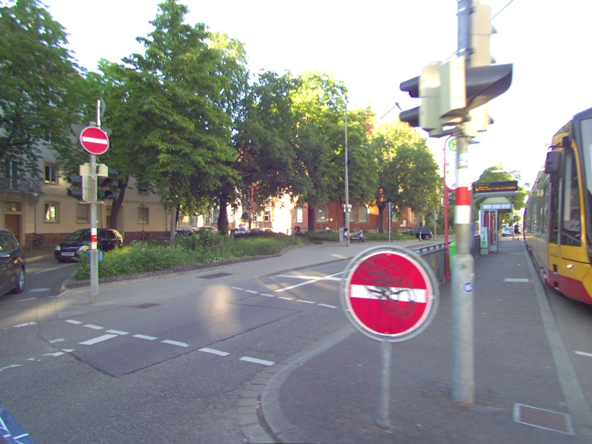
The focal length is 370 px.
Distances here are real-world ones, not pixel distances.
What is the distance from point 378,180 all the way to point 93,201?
84.9ft

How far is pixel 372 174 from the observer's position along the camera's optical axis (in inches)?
1256

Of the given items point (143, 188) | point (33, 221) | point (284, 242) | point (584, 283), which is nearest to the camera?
point (584, 283)

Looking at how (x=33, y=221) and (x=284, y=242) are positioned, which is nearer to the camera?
(x=284, y=242)

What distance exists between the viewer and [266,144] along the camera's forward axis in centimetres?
2095

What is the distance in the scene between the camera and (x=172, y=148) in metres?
14.8

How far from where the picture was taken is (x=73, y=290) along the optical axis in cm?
871

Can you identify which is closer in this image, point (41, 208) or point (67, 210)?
point (41, 208)

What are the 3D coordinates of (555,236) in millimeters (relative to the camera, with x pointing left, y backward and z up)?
(-4811, -7020, -254)

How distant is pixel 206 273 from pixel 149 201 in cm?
2955

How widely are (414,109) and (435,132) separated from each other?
1.71ft

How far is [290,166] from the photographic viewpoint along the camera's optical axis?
23.5 meters

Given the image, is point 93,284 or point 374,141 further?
point 374,141

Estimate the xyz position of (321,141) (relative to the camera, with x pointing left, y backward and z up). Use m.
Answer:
(-1.69, -24.44, 5.13)

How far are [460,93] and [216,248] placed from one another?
44.4 feet

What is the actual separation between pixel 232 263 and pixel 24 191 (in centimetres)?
1716

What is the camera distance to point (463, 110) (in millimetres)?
2599

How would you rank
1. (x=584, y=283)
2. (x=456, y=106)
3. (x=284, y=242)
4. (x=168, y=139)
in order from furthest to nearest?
(x=284, y=242), (x=168, y=139), (x=584, y=283), (x=456, y=106)

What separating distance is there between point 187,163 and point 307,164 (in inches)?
486

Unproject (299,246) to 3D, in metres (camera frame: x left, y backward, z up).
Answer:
(-0.22, -21.04, -1.34)

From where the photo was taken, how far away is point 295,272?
39.1ft

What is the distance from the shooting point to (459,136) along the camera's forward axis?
9249mm

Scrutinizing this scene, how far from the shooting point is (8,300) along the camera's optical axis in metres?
7.56
